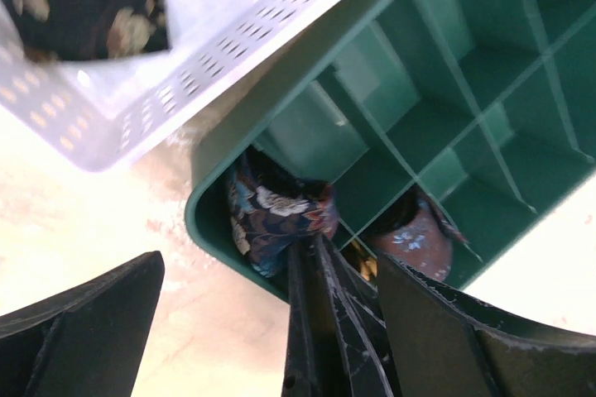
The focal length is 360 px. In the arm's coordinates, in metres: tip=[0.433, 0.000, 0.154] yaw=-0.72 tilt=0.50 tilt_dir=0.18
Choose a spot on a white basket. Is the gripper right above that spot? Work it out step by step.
White basket: at (104, 107)
Spot straight below the gripper: (237, 198)
Offset right in the image ≈ -0.069 m
Offset up in the image ≈ 0.038 m
Image right, in the arm's axes = (cos(yaw), sin(yaw)) = (cos(-0.72), sin(-0.72)) = (0.752, -0.659)
Image up, in the arm's axes = (-sin(yaw), cos(yaw)) = (0.659, 0.752)
Move = offset right × image right + offset up × image up = -0.069 × (0.752, -0.659) + 0.038 × (0.659, 0.752) = (-0.027, 0.074) m
Target = tip + move = (0.433, 0.000) + (-0.027, 0.074) = (0.406, 0.074) m
Distance to move = √((-0.027)² + 0.074²) = 0.079 m
Lined up (within 0.02 m)? 0.079 ≥ 0.02, so no
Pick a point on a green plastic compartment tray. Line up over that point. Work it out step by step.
Green plastic compartment tray: at (460, 97)
Spot straight below the gripper: (237, 198)
Offset right in the image ≈ 0.161 m
Offset up in the image ≈ 0.045 m
Image right, in the arm's axes = (cos(yaw), sin(yaw)) = (cos(-0.72), sin(-0.72)) = (0.752, -0.659)
Image up, in the arm's axes = (-sin(yaw), cos(yaw)) = (0.659, 0.752)
Move = offset right × image right + offset up × image up = 0.161 × (0.752, -0.659) + 0.045 × (0.659, 0.752) = (0.151, -0.072) m
Target = tip + move = (0.433, 0.000) + (0.151, -0.072) = (0.584, -0.072) m
Distance to move = √(0.151² + (-0.072)²) = 0.167 m
Lined up to begin with (within 0.02 m)? 0.167 ≥ 0.02, so no
